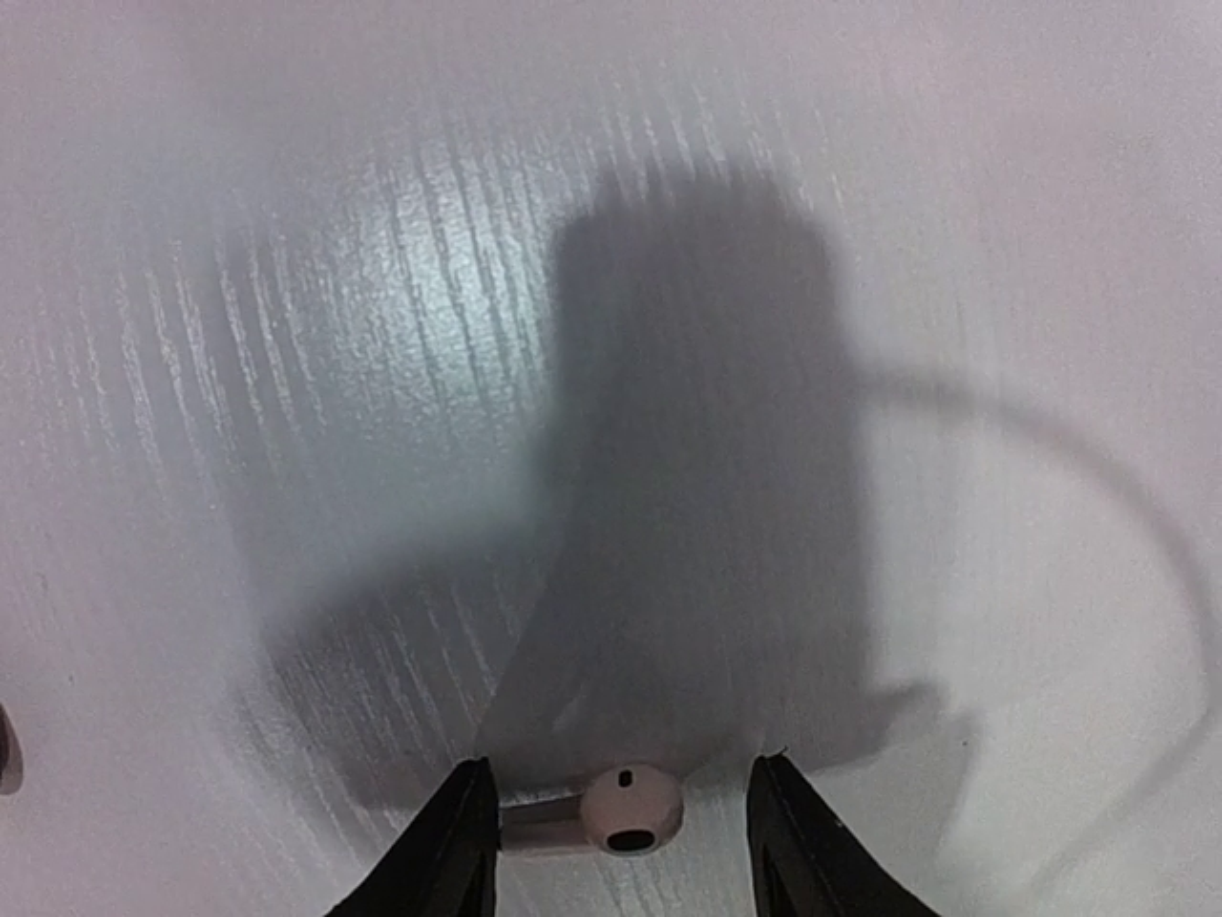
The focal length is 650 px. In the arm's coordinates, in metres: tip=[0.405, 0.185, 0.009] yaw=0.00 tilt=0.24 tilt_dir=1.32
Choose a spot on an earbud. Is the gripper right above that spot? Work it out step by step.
Earbud: at (625, 816)
Going straight down, the gripper lands at: (621, 792)
Offset right in the image ≈ 0.000 m
Offset up in the image ≈ 0.004 m
Image right, in the arm's axes = (cos(yaw), sin(yaw)) = (cos(0.00), sin(0.00)) = (1.000, 0.000)
Image up, in the arm's axes = (-sin(yaw), cos(yaw)) = (0.000, 1.000)
Move = offset right × image right + offset up × image up = 0.000 × (1.000, 0.000) + 0.004 × (0.000, 1.000) = (0.000, 0.004) m
Target = tip + move = (0.405, 0.185) + (0.000, 0.004) = (0.405, 0.189) m
Length of the move = √(0.000² + 0.004²) = 0.004 m
Lined up (within 0.02 m)? 0.004 < 0.02, so yes
